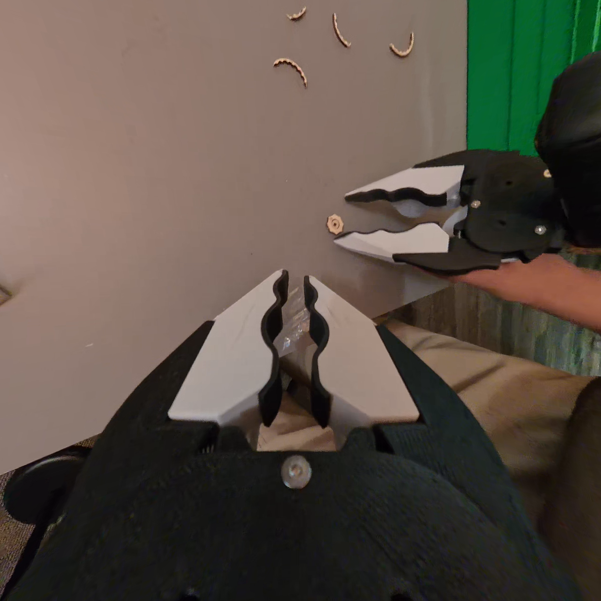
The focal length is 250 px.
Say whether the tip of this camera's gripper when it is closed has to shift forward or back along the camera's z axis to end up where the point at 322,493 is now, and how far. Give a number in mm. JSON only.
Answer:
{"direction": "back", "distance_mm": 105}

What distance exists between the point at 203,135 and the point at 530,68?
0.334m

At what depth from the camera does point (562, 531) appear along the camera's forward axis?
156 mm

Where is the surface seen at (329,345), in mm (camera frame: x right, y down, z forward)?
(10, 15, 86)

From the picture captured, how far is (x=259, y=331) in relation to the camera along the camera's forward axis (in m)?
0.091

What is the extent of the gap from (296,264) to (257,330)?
169mm

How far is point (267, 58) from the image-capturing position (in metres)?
0.210

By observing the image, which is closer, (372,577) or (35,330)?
(372,577)

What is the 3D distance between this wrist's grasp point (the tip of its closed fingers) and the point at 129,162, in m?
0.152

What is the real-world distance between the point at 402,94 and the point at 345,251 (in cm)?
18.2

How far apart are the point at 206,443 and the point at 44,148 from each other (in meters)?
0.218

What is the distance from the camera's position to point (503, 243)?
16.9cm

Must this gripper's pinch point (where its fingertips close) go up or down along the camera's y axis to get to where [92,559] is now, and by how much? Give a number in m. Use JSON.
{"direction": "down", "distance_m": 0.055}

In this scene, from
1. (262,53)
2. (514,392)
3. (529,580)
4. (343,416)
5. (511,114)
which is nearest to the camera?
(529,580)

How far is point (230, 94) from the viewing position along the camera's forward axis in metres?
0.202

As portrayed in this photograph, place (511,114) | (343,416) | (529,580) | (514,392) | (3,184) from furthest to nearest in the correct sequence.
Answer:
(511,114) > (514,392) > (3,184) > (343,416) > (529,580)

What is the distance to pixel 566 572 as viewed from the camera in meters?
0.146

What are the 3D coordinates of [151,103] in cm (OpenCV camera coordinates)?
(-10.7, -14.2, 18.1)

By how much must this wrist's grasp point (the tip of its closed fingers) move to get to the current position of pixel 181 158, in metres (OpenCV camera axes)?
(-0.092, -0.095, 0.042)

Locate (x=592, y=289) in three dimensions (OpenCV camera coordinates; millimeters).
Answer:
(233, -9, 201)

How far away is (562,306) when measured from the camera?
0.210 metres

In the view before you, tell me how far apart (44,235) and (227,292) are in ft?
0.412

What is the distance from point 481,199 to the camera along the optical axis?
0.594 feet

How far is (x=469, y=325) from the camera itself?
165.2cm

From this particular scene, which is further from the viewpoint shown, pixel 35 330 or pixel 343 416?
pixel 35 330

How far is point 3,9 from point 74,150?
2.91 inches

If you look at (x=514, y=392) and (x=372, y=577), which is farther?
(x=514, y=392)
